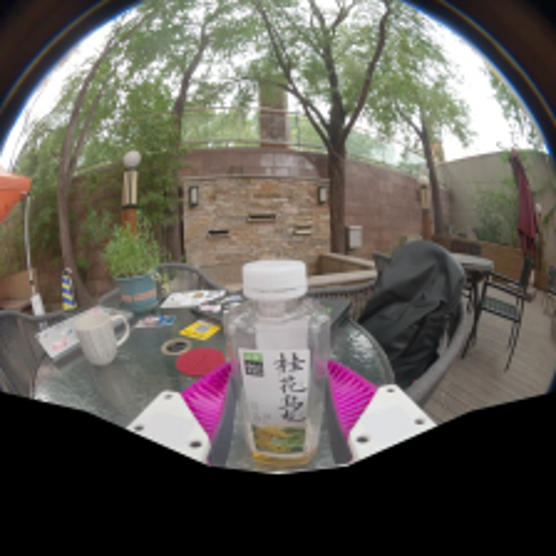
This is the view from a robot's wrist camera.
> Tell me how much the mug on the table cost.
Can't tell from the photo
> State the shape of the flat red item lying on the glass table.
Round, like a disc
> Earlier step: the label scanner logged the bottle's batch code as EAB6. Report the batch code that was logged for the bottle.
EAB6
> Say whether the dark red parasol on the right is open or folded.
Folded
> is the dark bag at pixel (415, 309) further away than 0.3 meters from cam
yes
